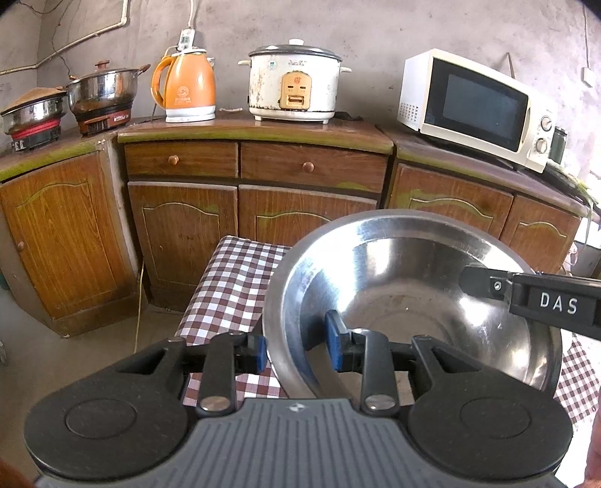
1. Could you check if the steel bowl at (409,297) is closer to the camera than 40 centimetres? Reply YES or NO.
YES
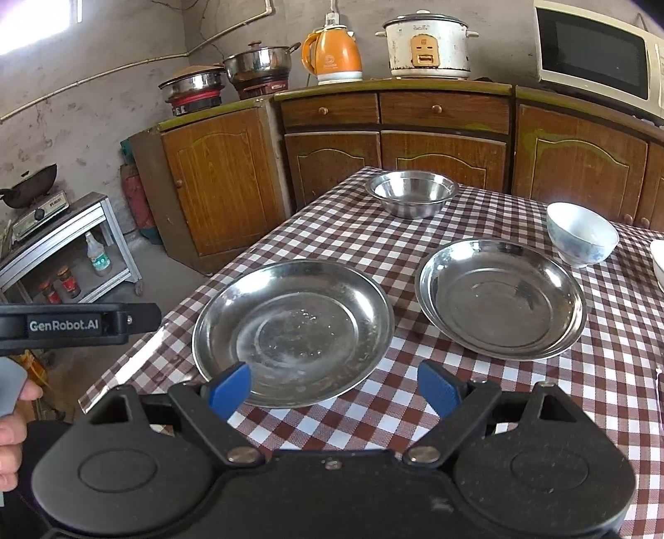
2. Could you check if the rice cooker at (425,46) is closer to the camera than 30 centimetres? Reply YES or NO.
NO
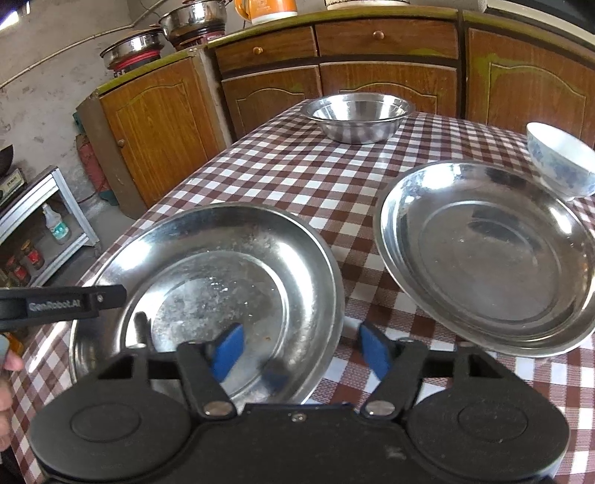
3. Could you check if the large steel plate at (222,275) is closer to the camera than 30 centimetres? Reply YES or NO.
YES
